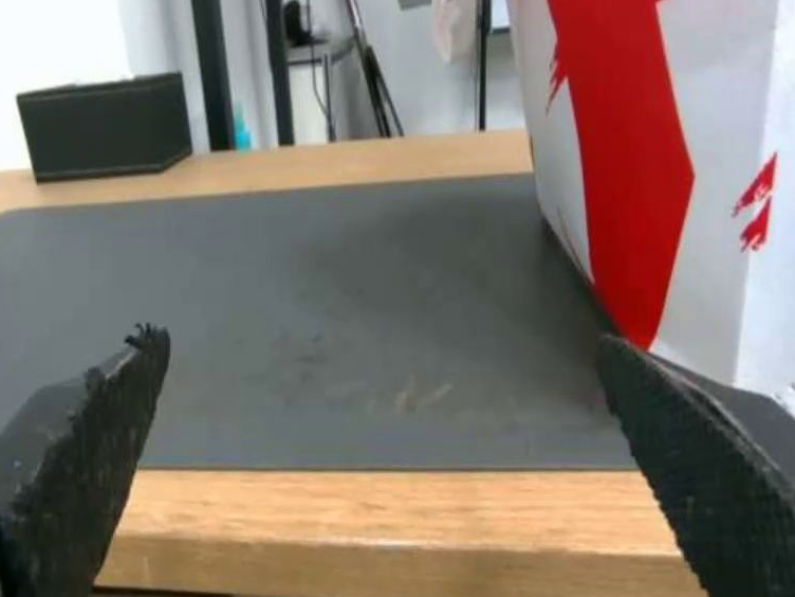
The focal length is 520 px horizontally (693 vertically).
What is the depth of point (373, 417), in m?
0.253
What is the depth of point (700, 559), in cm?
9.1
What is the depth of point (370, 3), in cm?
279.6
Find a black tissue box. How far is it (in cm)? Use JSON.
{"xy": [114, 127], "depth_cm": 73.1}
